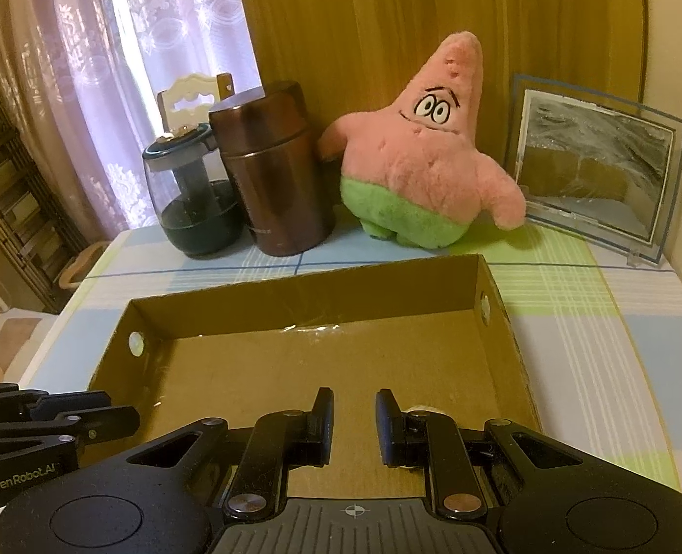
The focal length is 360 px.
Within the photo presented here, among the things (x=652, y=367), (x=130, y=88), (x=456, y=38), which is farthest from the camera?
(x=130, y=88)

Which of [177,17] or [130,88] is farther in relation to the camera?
[130,88]

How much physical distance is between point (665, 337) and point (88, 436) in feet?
1.493

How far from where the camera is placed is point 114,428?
0.557ft

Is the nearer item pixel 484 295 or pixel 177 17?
pixel 484 295

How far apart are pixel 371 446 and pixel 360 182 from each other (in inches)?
10.01

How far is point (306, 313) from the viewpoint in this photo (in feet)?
1.079

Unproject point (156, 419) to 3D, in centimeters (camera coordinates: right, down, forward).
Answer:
(-17.0, 12.5, 28.7)

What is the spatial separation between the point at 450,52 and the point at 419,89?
5.4cm

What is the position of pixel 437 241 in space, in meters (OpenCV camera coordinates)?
(0.099, -0.037, 0.372)

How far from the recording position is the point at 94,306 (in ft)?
1.437

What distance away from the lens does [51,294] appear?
5.067 ft

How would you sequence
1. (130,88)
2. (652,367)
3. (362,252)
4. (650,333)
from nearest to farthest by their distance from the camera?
(652,367), (650,333), (362,252), (130,88)

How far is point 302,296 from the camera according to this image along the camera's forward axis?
1.039 ft

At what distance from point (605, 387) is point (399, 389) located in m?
0.174

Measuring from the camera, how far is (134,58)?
1.085 metres

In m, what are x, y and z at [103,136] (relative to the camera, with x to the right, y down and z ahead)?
(-1.063, -0.651, 1.315)

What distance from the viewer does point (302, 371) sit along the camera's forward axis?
30.4cm

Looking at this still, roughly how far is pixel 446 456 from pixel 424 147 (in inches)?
12.14

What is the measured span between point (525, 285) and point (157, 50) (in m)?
1.451

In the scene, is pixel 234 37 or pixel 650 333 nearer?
pixel 650 333

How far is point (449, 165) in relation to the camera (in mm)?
329

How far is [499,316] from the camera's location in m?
0.240
